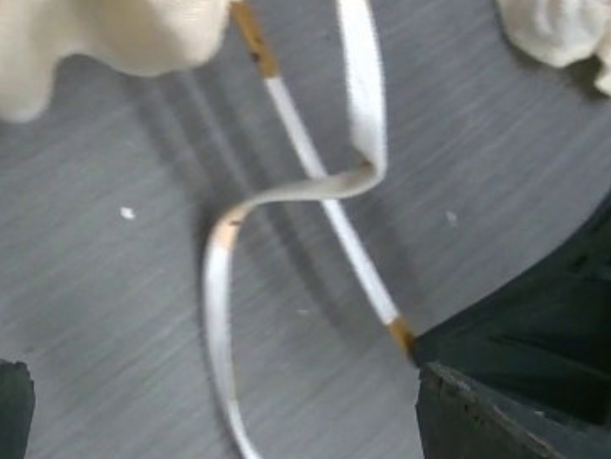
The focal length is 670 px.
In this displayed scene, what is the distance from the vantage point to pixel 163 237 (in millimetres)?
288

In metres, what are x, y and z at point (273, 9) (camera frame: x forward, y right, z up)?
(0.333, -0.016, 0.106)

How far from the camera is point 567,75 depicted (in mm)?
448

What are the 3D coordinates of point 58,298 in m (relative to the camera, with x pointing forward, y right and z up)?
(0.260, -0.100, -0.028)

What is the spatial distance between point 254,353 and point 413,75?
177 millimetres

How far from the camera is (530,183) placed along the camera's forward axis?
16.49 inches

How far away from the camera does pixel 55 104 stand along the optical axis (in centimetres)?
27.0

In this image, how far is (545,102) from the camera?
0.434 meters

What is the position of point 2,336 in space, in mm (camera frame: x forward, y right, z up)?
(247, -118, -41)

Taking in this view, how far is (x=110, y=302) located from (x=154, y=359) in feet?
0.104

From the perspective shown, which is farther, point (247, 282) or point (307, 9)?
point (307, 9)

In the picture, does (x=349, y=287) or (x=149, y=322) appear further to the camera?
(x=349, y=287)

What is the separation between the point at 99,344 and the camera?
0.874 ft

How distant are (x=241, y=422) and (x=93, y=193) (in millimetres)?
121

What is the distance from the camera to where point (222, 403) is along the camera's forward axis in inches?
11.53

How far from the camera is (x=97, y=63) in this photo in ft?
0.922

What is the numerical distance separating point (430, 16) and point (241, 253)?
181mm

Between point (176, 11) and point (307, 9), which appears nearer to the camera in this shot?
point (176, 11)

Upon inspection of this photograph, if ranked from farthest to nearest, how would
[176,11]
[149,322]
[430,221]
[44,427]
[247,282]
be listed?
[430,221], [247,282], [149,322], [44,427], [176,11]

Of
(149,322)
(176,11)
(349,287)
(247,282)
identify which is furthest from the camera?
(349,287)

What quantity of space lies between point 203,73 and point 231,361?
0.132m

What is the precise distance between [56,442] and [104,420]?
0.021 m

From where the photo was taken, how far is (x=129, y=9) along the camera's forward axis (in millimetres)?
190
